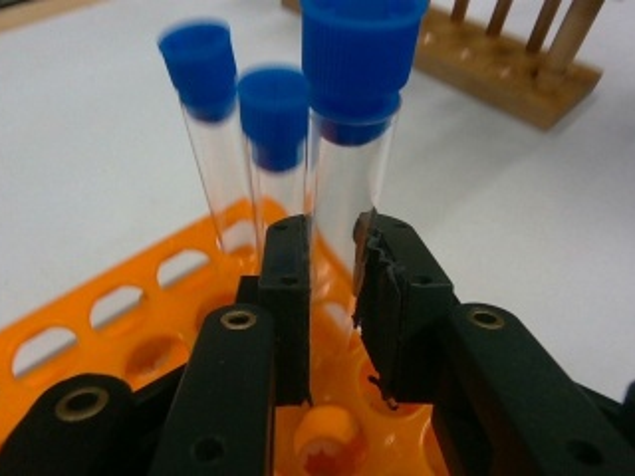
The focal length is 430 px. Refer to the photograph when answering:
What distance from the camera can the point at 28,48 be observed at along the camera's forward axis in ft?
1.028

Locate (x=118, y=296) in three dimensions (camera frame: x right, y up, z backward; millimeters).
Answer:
(-87, -26, -184)

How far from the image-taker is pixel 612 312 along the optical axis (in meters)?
0.191

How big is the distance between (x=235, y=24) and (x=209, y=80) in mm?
289

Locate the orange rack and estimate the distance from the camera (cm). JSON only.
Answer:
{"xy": [72, 328], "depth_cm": 12.0}

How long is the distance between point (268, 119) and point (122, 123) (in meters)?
0.213

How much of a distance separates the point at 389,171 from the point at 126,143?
0.506 ft

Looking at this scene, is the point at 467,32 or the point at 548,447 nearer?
the point at 548,447

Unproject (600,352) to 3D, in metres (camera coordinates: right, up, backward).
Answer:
(0.114, -0.046, -0.178)

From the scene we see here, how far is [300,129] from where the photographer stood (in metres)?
0.089

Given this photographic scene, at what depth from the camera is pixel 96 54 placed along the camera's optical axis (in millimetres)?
311

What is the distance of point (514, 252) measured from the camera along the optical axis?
0.208 metres

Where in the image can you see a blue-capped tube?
(352,149)

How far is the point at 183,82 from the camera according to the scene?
95mm

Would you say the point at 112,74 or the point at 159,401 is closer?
the point at 159,401

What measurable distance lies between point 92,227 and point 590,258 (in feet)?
0.789

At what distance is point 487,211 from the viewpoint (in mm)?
225

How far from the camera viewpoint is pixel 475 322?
71mm

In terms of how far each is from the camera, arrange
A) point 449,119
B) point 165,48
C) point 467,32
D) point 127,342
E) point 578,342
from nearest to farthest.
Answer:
1. point 165,48
2. point 127,342
3. point 578,342
4. point 449,119
5. point 467,32
